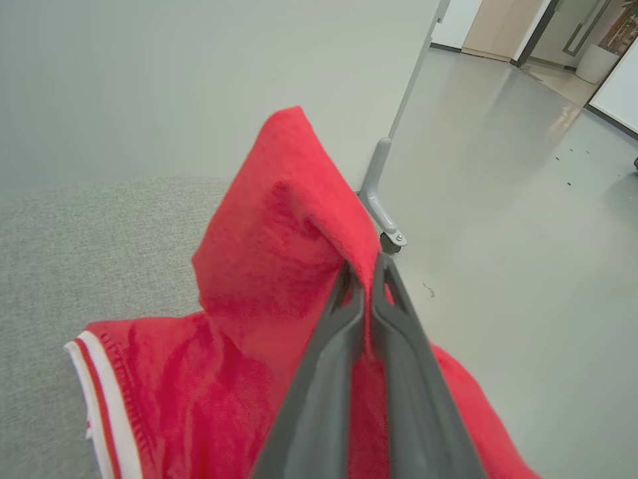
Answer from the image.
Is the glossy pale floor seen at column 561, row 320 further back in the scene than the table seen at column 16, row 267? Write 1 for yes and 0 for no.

1

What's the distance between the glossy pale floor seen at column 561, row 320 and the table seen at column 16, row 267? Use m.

Roughly 1.112 m.

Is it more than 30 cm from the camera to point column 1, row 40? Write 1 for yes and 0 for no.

1

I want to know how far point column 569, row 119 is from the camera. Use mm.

Around 2328 mm.

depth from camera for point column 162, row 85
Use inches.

Estimated at 20.1 in.

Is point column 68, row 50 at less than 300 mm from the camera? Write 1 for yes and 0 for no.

0

